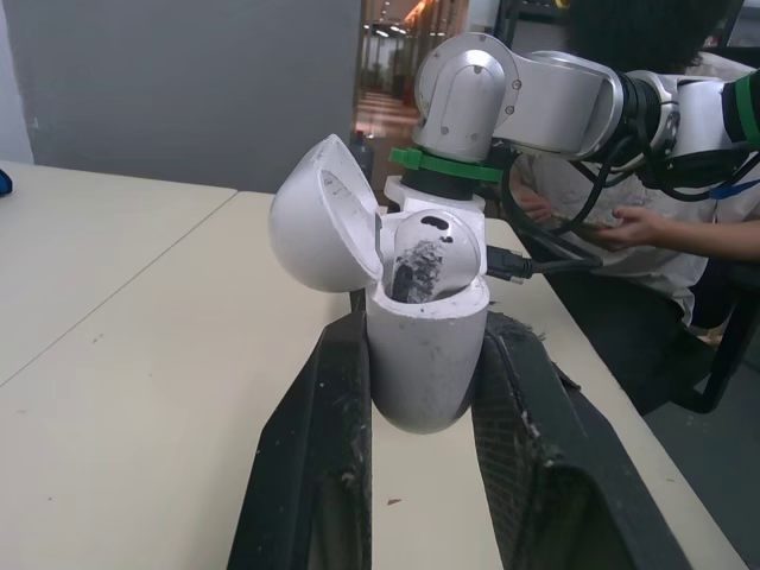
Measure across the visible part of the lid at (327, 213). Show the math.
Real size ≈ 1.9 cm
Endpoints: (270, 217), (375, 211)
Size in the image = √((375 - 270)² + (217 - 211)²) = 105 px
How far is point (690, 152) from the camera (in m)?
0.297
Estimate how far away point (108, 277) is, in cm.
37.9
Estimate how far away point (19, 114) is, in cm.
71.0
